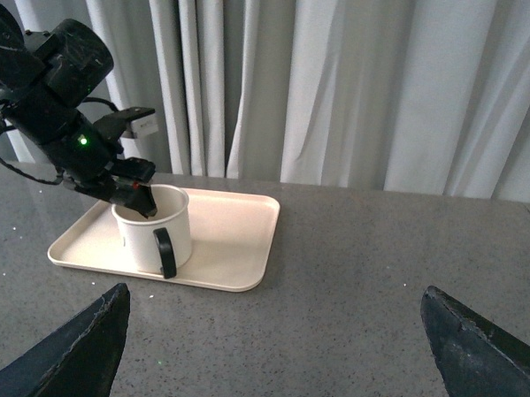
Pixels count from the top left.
Relative to the gripper, the mug is on the left.
